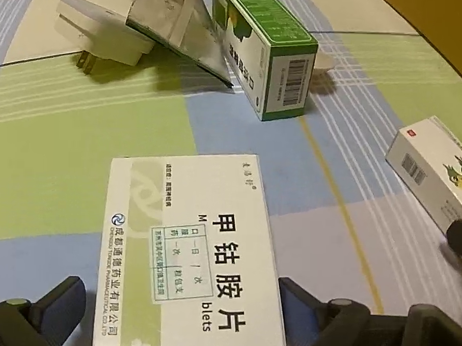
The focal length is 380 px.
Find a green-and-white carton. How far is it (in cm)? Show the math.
Position in the image: (188, 302)
Endpoints: (99, 272), (276, 276)
Size in pixels = √((276 - 99)² + (276 - 272)²) = 177 px
Physical size ≈ 6.4 cm
Depth = focal length × physical size / size in pixels = 380 × 6.4 / 177 = 13.7 cm
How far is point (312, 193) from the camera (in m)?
0.19
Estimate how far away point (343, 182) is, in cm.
19.4
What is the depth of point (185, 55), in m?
0.22
